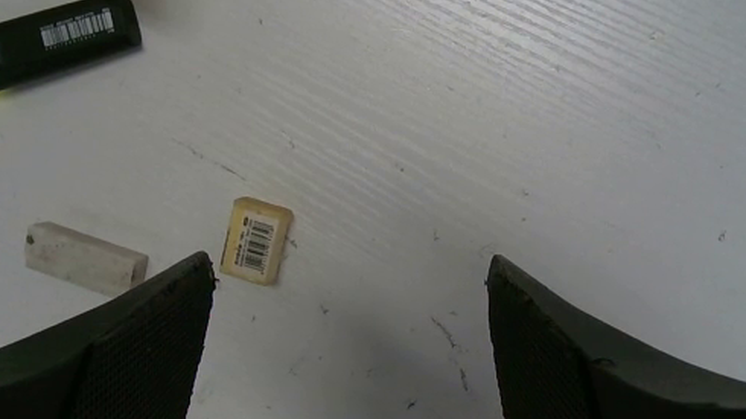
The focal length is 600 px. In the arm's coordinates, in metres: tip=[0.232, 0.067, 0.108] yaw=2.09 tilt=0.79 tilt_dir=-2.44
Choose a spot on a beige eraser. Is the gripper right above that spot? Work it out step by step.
Beige eraser: pixel (259, 226)
Where the gripper would land: (401, 214)
Gap right in the picture ≈ -0.057 m
Gap up in the picture ≈ -0.004 m
Picture right, in the arm's axes = (cos(yaw), sin(yaw)) = (cos(2.09), sin(2.09)) = (-0.496, 0.868)
Picture up, in the arm's axes = (-sin(yaw), cos(yaw)) = (-0.868, -0.496)
Move = gap right × picture right + gap up × picture up = -0.057 × (-0.496, 0.868) + (-0.004) × (-0.868, -0.496) = (0.032, -0.047) m
New position = tip + move = (0.232, 0.067) + (0.032, -0.047) = (0.264, 0.020) m
Length of the move = √(0.032² + (-0.047)²) = 0.057 m
Lined up (within 0.02 m)? 0.057 ≥ 0.02, so no
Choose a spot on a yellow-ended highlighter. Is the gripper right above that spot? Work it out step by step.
Yellow-ended highlighter: pixel (2, 55)
Where the gripper would land: (401, 214)
Gap right in the picture ≈ -0.170 m
Gap up in the picture ≈ 0.065 m
Picture right, in the arm's axes = (cos(yaw), sin(yaw)) = (cos(2.09), sin(2.09)) = (-0.496, 0.868)
Picture up, in the arm's axes = (-sin(yaw), cos(yaw)) = (-0.868, -0.496)
Move = gap right × picture right + gap up × picture up = -0.170 × (-0.496, 0.868) + 0.065 × (-0.868, -0.496) = (0.028, -0.180) m
New position = tip + move = (0.232, 0.067) + (0.028, -0.180) = (0.260, -0.113) m
Length of the move = √(0.028² + (-0.180)²) = 0.182 m
Lined up (within 0.02 m)? 0.182 ≥ 0.02, so no
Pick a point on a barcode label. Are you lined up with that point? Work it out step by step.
Barcode label: pixel (87, 25)
Where the gripper would land: (401, 214)
Gap right in the picture ≈ -0.131 m
Gap up in the picture ≈ 0.077 m
Picture right, in the arm's axes = (cos(yaw), sin(yaw)) = (cos(2.09), sin(2.09)) = (-0.496, 0.868)
Picture up, in the arm's axes = (-sin(yaw), cos(yaw)) = (-0.868, -0.496)
Move = gap right × picture right + gap up × picture up = -0.131 × (-0.496, 0.868) + 0.077 × (-0.868, -0.496) = (-0.002, -0.152) m
New position = tip + move = (0.232, 0.067) + (-0.002, -0.152) = (0.230, -0.085) m
Length of the move = √((-0.002)² + (-0.152)²) = 0.152 m
Lined up (within 0.02 m)? 0.152 ≥ 0.02, so no
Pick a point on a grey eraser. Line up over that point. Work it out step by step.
Grey eraser: pixel (66, 253)
Where the gripper would land: (401, 214)
Gap right in the picture ≈ -0.149 m
Gap up in the picture ≈ -0.021 m
Picture right, in the arm's axes = (cos(yaw), sin(yaw)) = (cos(2.09), sin(2.09)) = (-0.496, 0.868)
Picture up, in the arm's axes = (-sin(yaw), cos(yaw)) = (-0.868, -0.496)
Move = gap right × picture right + gap up × picture up = -0.149 × (-0.496, 0.868) + (-0.021) × (-0.868, -0.496) = (0.092, -0.119) m
New position = tip + move = (0.232, 0.067) + (0.092, -0.119) = (0.324, -0.052) m
Length of the move = √(0.092² + (-0.119)²) = 0.150 m
Lined up before moving (within 0.02 m)? 0.150 ≥ 0.02, so no
